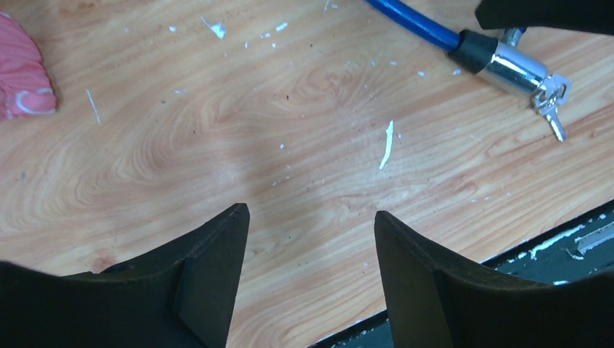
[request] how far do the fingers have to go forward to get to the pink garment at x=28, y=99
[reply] 0.063 m
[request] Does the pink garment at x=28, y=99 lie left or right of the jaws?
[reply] left
